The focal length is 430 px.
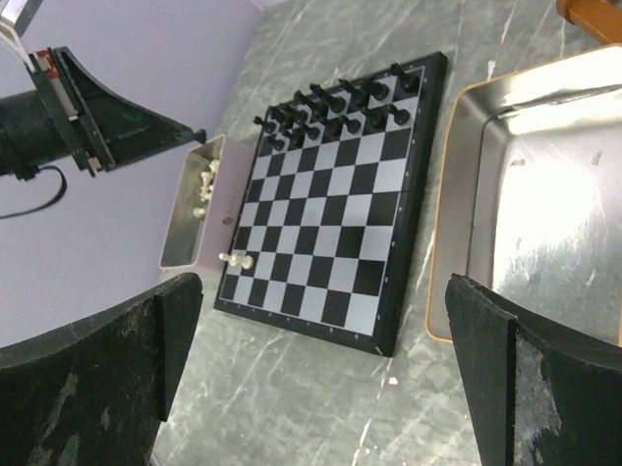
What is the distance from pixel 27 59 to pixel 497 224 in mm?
375

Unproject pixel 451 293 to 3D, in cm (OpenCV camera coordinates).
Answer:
(4.7, 2.0, 13.9)

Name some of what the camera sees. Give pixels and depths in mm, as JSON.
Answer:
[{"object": "tan box", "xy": [543, 214], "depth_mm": 291}]

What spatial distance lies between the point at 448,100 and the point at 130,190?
53.1 centimetres

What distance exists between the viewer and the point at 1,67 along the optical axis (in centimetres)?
58.5

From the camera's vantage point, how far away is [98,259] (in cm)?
70.1

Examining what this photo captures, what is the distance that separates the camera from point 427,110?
0.38 metres

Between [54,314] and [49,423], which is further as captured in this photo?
[54,314]

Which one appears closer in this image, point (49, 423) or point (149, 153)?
point (49, 423)

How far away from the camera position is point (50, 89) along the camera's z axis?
331 millimetres

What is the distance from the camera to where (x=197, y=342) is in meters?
0.59

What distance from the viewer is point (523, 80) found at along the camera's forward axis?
29.0cm

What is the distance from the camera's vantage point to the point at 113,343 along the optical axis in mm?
95

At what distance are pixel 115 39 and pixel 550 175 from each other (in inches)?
25.26

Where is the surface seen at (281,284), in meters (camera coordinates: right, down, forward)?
(-0.031, 0.056, 0.462)

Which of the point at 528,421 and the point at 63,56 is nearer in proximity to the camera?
the point at 528,421

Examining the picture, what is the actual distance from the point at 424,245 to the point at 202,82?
54.7 cm

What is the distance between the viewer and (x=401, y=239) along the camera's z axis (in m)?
0.36
